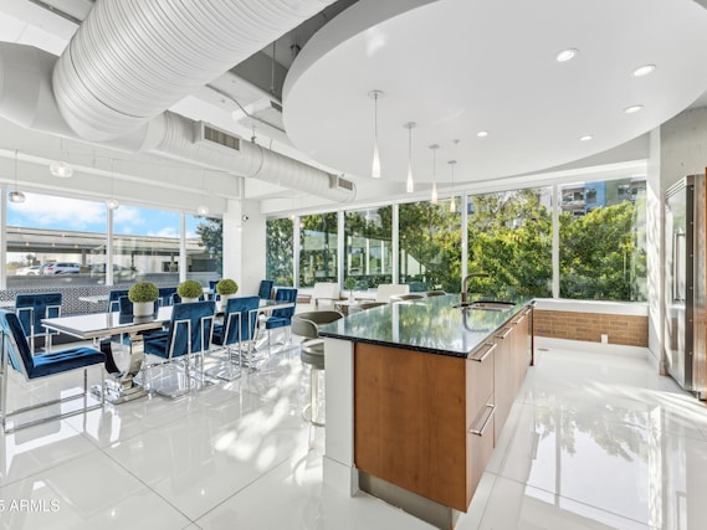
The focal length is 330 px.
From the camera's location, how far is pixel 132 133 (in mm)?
3263

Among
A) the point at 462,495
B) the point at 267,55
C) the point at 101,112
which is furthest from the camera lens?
the point at 267,55

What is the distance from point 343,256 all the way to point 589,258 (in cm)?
481

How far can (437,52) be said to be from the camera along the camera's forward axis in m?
1.99

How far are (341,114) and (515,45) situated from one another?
55.3 inches

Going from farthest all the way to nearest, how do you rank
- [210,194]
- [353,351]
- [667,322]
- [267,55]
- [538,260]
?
[210,194] > [538,260] > [667,322] > [267,55] > [353,351]

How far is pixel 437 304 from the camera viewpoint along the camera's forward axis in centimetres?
337

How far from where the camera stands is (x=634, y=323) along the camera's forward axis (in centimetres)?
447

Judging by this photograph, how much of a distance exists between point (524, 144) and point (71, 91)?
3950 millimetres

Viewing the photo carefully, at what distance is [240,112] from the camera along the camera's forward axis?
3.43 m

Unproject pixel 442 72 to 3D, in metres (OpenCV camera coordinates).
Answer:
(0.60, -1.29, 2.20)

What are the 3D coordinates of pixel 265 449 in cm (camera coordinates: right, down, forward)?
(-64, 135, 246)

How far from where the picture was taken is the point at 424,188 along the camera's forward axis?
20.2 feet

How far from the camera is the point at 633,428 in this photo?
2.61 m

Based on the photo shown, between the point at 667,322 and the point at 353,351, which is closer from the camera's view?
the point at 353,351

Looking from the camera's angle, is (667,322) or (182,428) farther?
(667,322)

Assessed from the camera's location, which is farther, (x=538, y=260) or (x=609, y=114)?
(x=538, y=260)

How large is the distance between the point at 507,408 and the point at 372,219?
5.29 meters

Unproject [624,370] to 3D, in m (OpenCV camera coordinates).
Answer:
(3.36, 1.31, 3.97)

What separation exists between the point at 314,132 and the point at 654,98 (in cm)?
280

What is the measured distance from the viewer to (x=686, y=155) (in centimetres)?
370

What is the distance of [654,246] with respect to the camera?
13.5 ft

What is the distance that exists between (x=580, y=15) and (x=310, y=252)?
7194 millimetres
